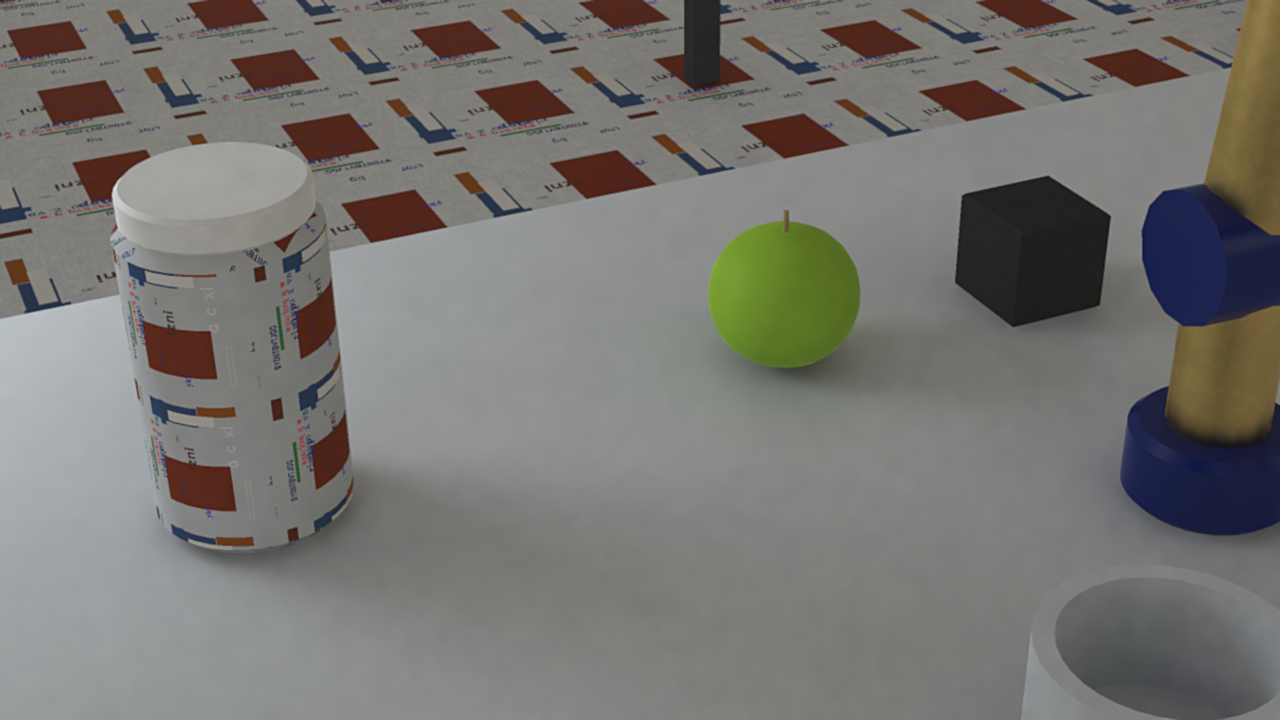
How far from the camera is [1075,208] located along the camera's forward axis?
913 millimetres

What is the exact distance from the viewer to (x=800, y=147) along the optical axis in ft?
8.71

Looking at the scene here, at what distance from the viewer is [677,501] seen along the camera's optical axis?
790 mm

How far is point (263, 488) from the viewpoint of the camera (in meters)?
0.74

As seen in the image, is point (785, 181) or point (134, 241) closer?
point (134, 241)

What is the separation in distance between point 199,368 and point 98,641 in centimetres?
11.1

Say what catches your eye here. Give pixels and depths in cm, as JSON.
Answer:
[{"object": "cube", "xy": [1031, 250], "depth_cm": 89.7}]

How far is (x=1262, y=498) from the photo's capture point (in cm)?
75.2

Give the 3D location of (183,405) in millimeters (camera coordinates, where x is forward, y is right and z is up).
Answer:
(722, -175, -17)

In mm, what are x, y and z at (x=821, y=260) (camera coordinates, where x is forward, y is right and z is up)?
(852, 82, 45)

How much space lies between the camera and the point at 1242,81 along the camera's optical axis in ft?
2.25

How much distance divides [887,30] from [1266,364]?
2392 mm

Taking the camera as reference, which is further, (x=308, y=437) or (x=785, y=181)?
(x=785, y=181)

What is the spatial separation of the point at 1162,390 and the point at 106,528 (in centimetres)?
44.6

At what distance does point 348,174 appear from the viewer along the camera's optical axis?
2594 millimetres

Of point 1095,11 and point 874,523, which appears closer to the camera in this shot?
point 874,523

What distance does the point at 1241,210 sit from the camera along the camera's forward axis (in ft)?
2.31

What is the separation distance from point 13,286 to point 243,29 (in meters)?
0.92
